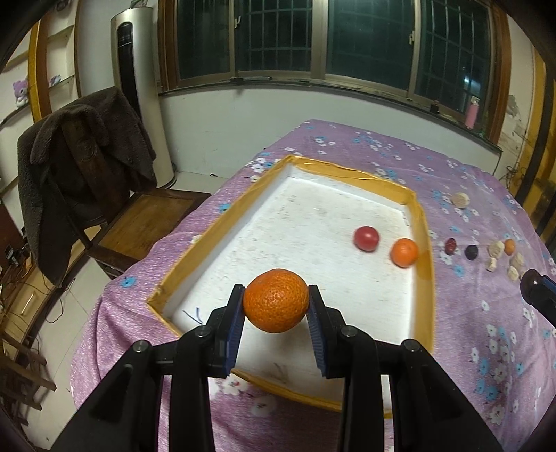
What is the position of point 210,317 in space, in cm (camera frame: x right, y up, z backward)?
(-3.0, -3.8, -9.0)

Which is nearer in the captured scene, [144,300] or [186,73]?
[144,300]

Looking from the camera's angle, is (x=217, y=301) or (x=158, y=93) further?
(x=158, y=93)

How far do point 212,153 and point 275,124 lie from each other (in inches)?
24.49

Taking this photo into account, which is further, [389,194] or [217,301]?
[389,194]

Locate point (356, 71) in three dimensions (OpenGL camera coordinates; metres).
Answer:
(0.513, 1.044, -1.004)

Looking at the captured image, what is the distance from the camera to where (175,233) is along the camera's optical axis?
0.243 meters

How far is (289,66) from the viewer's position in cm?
116.5

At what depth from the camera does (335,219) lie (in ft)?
0.918

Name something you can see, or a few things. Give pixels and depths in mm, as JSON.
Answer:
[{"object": "mandarin", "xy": [276, 304], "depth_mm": 95}, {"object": "red fruit", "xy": [366, 238], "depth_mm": 227}]

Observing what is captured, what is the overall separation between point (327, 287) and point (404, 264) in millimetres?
97

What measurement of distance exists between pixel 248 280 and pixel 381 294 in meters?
0.138

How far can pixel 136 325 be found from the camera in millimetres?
148

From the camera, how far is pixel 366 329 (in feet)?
0.558

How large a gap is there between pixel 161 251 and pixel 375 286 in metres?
0.234

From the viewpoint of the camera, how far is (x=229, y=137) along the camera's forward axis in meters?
1.496

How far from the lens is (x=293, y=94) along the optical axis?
1.137 m

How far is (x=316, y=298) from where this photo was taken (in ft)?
0.334
